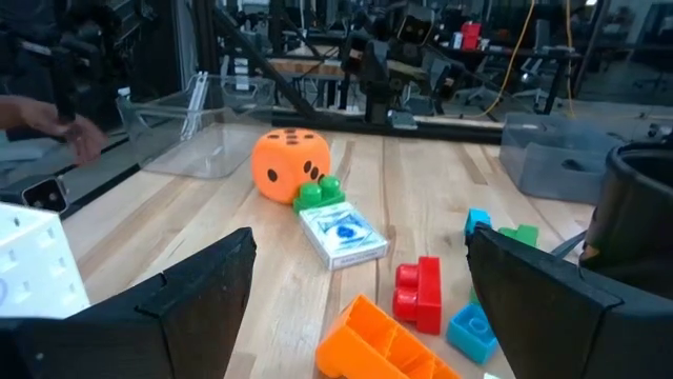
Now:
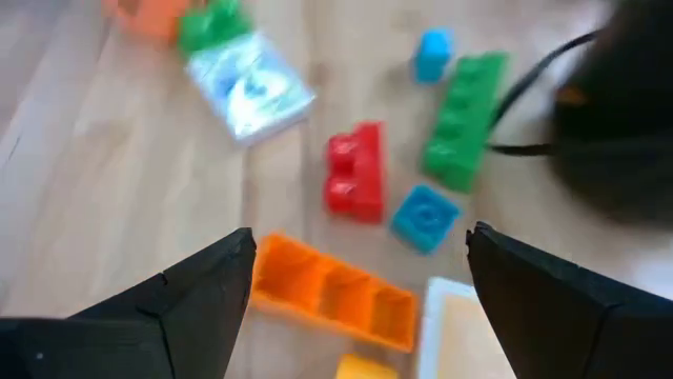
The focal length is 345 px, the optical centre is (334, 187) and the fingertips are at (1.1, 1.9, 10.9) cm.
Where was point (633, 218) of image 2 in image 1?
out of view
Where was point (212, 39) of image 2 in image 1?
[319, 201]
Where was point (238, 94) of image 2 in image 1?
[332, 233]
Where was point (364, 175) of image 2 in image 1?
[426, 288]
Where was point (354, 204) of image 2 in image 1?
[419, 307]
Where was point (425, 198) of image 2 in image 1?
[476, 313]
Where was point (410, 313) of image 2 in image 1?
out of view
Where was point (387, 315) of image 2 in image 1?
out of view
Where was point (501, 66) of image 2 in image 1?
[533, 234]
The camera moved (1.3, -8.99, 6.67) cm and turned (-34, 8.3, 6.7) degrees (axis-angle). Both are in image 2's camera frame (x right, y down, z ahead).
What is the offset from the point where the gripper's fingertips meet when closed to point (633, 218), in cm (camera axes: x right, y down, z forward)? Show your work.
In image 1: out of view, so can't triangulate
Depth ≈ 23.4 cm
Right of the camera ≈ 20.6 cm
Down from the camera ≈ 2.2 cm
From the fingertips = (right, down, depth) − fingertips = (20.6, 2.2, 23.4) − (1.1, 1.9, 10.9) = (19.5, 0.3, 12.5) cm
Would closing now pinch that exact spot? no
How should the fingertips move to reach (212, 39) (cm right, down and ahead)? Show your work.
In image 1: (319, 201)
Lens distortion: small
Corrected for the turn = (319, 201) rotated by (34, -8.3, -6.7) degrees = (248, -22)
Parallax in y = -22 − 39 = -61 px
Pixels from centre = -22 − 187 = -209 px
Depth = (focal length × move down − pixels from centre × move ahead) / parallax = (345 × (-8.99) − (-209) × 6.67) / (-61) = (-3101.55 − (-1394.03)) / (-61) = -1707.52 / (-61) = 28.0 cm
Right of the camera = (x − centre x) × depth / focal length = (212 − 334) × 28.0 / 345 = -9.9 cm
Down from the camera = (y − centre y) × depth / focal length = (39 − 187) × 28.0 / 345 = -12.0 cm
From the fingertips = (right, down, depth) − fingertips = (-9.9, -12.0, 28.0) − (1.1, 1.9, 10.9) = (-11.0, -13.9, 17.1) cm
Would closing now pinch that exact spot? no
